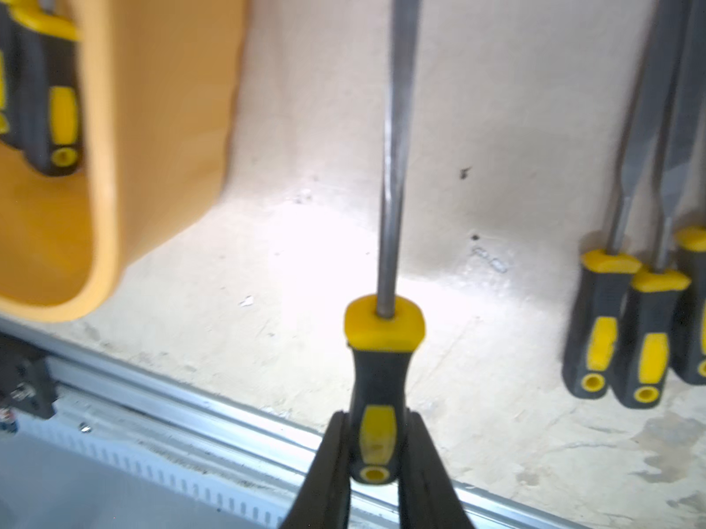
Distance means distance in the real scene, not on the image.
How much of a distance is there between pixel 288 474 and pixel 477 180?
23.7 centimetres

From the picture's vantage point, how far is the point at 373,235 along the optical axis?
0.134 m

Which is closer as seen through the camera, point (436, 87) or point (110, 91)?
point (110, 91)

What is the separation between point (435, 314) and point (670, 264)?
92 mm

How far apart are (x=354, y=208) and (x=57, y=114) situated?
0.130 m

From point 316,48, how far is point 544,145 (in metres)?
0.089

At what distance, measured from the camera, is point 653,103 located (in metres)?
0.087

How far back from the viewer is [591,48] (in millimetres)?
88

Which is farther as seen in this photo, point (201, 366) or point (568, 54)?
point (201, 366)

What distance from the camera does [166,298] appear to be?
18.8 centimetres

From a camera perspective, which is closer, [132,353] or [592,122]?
[592,122]

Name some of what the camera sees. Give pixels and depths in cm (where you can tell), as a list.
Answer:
- worktop (278,229): 14.6 cm
- file (386,329)
- storage box (109,137): 7.4 cm

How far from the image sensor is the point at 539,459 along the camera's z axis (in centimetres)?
16.2

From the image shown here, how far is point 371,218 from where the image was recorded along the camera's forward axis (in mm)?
131

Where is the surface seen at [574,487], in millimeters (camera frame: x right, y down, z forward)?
(130, 122, 164)

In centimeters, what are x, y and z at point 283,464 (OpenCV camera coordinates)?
(-5.1, 14.0, 22.9)

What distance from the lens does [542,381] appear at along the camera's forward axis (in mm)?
141

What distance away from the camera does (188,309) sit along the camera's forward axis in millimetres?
187
